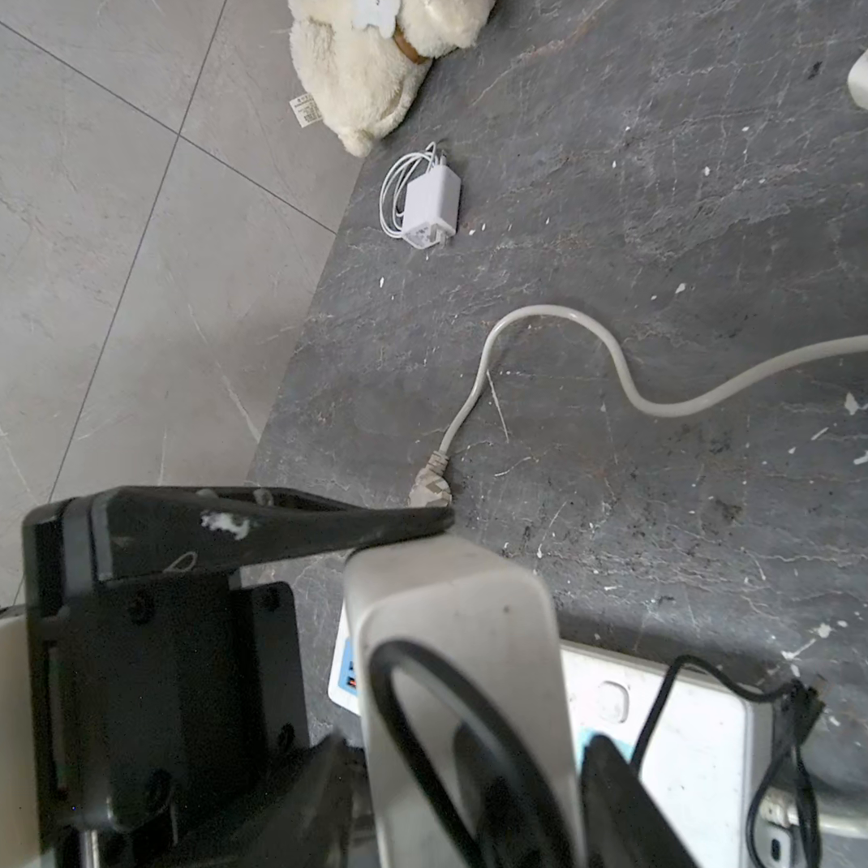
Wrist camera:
1. If a wiper moved rightward across the whole photo, which would it pass later, the strip at (x=690, y=719) or the plug at (x=461, y=634)?
The strip
2. Would the plug at (x=461, y=634) need a longer hook than the strip at (x=690, y=719) to pull it in to the camera?
No
3. Which edge of the image, right or left, should be trimmed inward to remove the plug at (x=461, y=634) while keeping the strip at (x=690, y=719)?
Left
4. Towing the plug at (x=461, y=634) and the strip at (x=690, y=719) away from the lens together, is the plug at (x=461, y=634) the trailing one?
Yes
